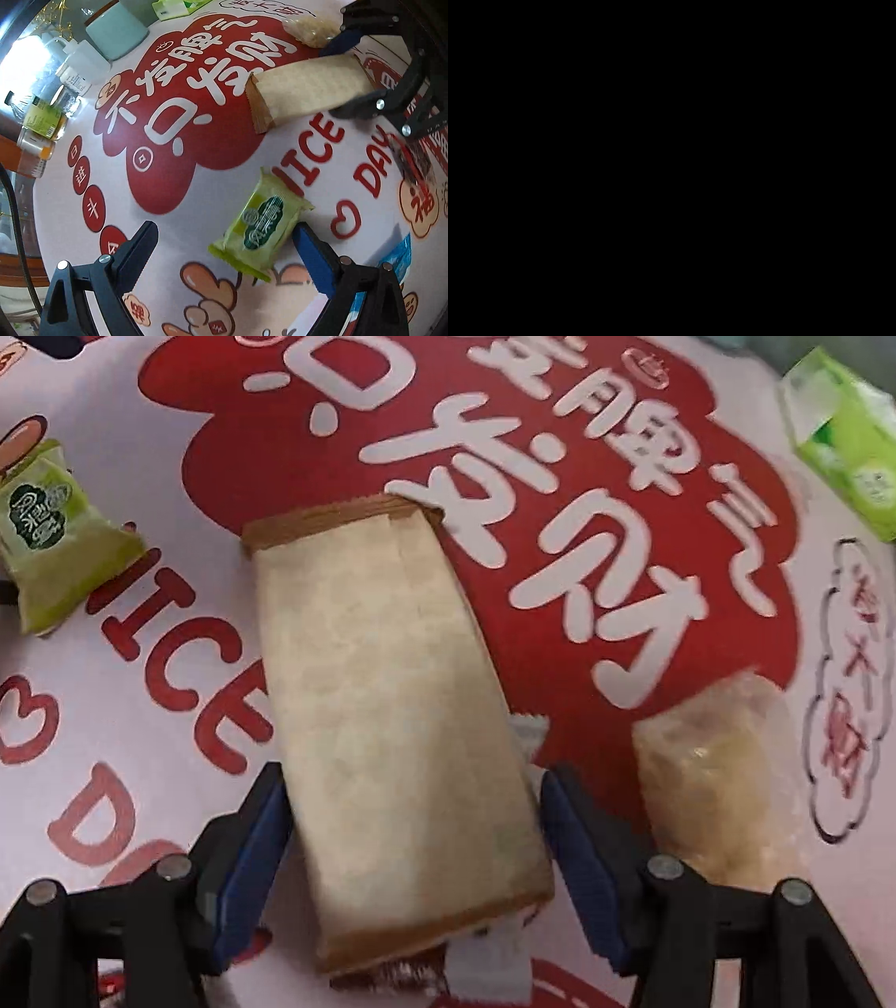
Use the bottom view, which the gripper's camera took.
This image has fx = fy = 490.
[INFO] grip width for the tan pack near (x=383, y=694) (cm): 5.4
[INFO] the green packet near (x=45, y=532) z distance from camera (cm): 11.3
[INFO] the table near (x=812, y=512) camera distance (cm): 21.3
